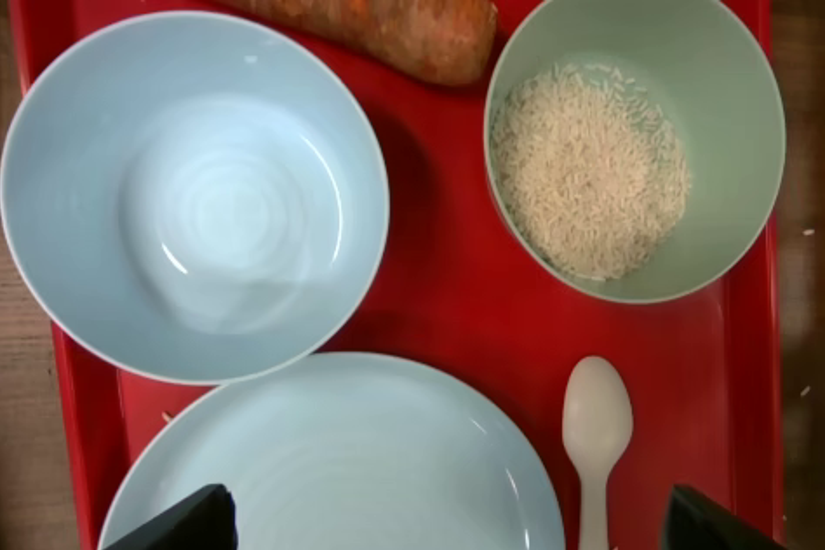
**Question:** If pixels are streamed from the bottom row upward, does the carrot at <427, 35> arrive after the white spoon at <597, 425>?
**Answer:** Yes

**Question:** If y counts upward from the bottom of the image, does max(y of the white spoon at <597, 425>, y of the carrot at <427, 35>) equal the y of the white spoon at <597, 425>?
**Answer:** No

**Question:** Counting objects from the left edge of the photo, would the white spoon at <597, 425> be counted before the carrot at <427, 35>?
**Answer:** No

**Question:** Which of the white spoon at <597, 425> or the carrot at <427, 35> could be slid right, as the camera sees it, without getting any closer to the other?
**Answer:** The white spoon

